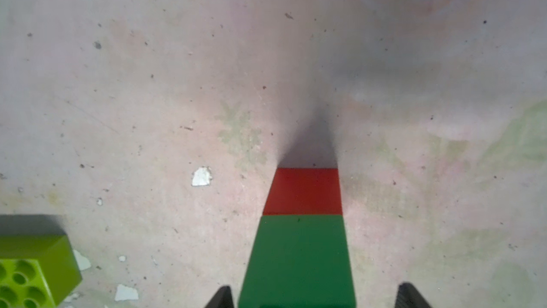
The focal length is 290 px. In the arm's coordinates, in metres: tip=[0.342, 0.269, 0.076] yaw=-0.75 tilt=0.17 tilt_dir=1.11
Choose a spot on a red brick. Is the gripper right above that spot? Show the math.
Red brick: pixel (304, 191)
Where the gripper would land: (311, 295)
Gap right in the picture: about -0.004 m
Gap up in the picture: about 0.015 m
Picture right, in the arm's axes = (cos(yaw), sin(yaw)) = (cos(-0.75), sin(-0.75)) = (0.732, -0.682)
Picture up, in the arm's axes = (-sin(yaw), cos(yaw)) = (0.682, 0.732)
Move = gap right * picture right + gap up * picture up = -0.004 * (0.732, -0.682) + 0.015 * (0.682, 0.732) = (0.007, 0.014) m
Goal = tip + move = (0.342, 0.269) + (0.007, 0.014) = (0.349, 0.283) m
Length of the move = sqrt(0.007^2 + 0.014^2) = 0.016 m
Lined up (within 0.02 m)? 0.016 < 0.02, so yes
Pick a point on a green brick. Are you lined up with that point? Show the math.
Green brick: pixel (297, 265)
Where the gripper would land: (311, 295)
Gap right in the picture: about -0.004 m
Gap up in the picture: about 0.015 m
Picture right, in the arm's axes = (cos(yaw), sin(yaw)) = (cos(-0.75), sin(-0.75)) = (0.732, -0.682)
Picture up, in the arm's axes = (-sin(yaw), cos(yaw)) = (0.682, 0.732)
Move = gap right * picture right + gap up * picture up = -0.004 * (0.732, -0.682) + 0.015 * (0.682, 0.732) = (0.007, 0.014) m
Goal = tip + move = (0.342, 0.269) + (0.007, 0.014) = (0.349, 0.283) m
Length of the move = sqrt(0.007^2 + 0.014^2) = 0.016 m
Lined up (within 0.02 m)? 0.016 < 0.02, so yes
